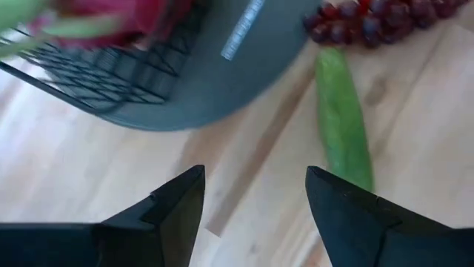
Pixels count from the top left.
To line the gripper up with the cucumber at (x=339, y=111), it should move 8.3 cm right and 0.1 cm up.
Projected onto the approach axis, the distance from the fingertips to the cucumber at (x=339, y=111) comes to 12.0 cm.
